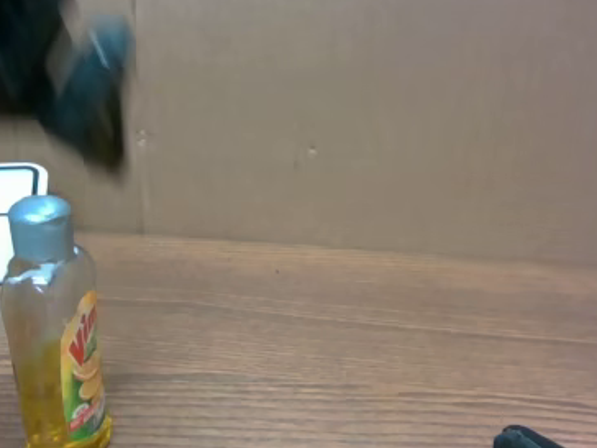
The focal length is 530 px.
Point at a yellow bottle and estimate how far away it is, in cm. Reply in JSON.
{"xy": [50, 281], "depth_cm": 27.1}
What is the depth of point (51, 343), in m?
0.281
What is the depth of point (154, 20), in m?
0.546
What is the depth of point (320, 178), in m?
0.597
